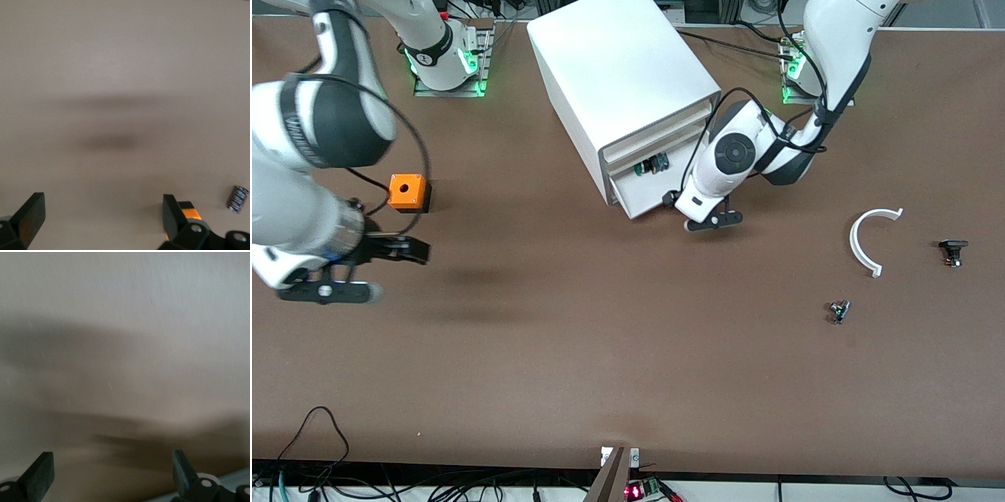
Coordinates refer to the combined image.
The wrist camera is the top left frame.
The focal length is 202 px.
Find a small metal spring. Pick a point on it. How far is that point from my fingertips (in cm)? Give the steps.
Where the fingertips would meet: at (105, 199), depth ≈ 16.4 cm
Small metal spring: at (237, 198), depth ≈ 48.7 cm
Ahead = object depth - fingertip depth = 48.7 - 16.4 = 32.3 cm
Right of the fingertips ≈ 30.0 cm
Down from the fingertips ≈ 11.8 cm
Total distance = √(ahead² + right² + down²) = √(32.3² + 30.0² + 11.8²) = 45.6 cm
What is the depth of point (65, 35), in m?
0.419
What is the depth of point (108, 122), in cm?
46.2
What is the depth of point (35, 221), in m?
0.133
